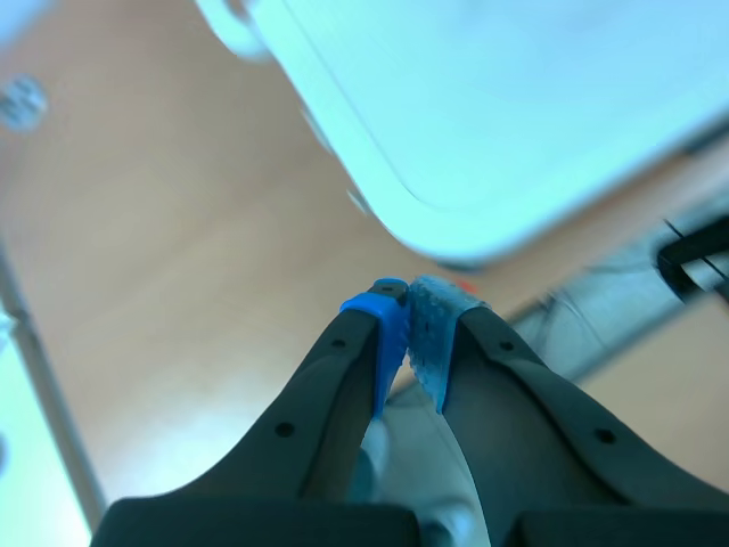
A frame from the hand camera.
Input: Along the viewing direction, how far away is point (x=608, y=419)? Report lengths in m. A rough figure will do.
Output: 0.07m.
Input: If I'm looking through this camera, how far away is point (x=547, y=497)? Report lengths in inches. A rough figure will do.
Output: 3in.
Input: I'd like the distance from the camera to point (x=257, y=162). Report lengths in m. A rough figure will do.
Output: 0.53m.
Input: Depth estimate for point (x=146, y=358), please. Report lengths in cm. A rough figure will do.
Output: 53cm.
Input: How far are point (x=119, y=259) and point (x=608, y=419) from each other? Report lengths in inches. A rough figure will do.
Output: 23in.
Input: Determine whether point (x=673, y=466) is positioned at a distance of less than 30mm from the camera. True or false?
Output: False.
